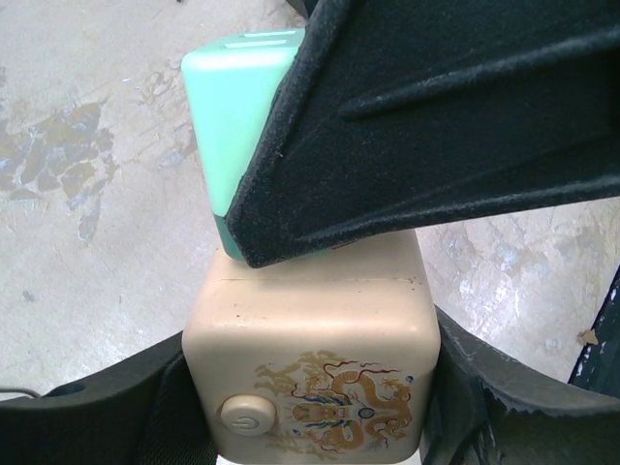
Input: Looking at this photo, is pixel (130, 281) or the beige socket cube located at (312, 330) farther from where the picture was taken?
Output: It's pixel (130, 281).
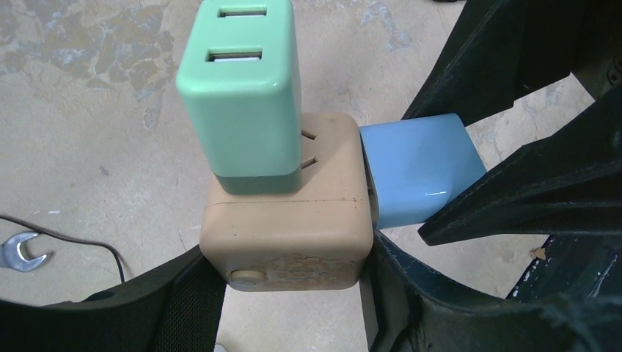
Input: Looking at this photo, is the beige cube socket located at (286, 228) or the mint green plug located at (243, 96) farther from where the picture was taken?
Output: It's the beige cube socket.
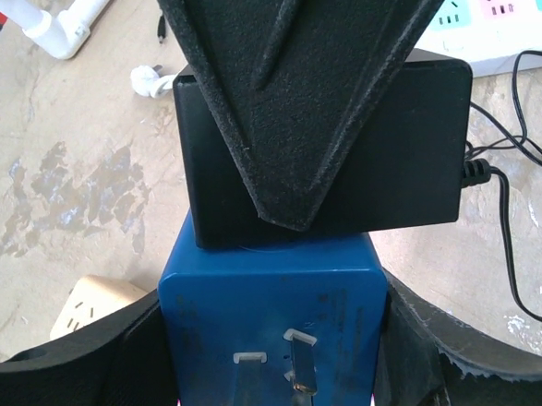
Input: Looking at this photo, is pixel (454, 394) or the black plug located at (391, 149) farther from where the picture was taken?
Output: It's the black plug located at (391, 149).
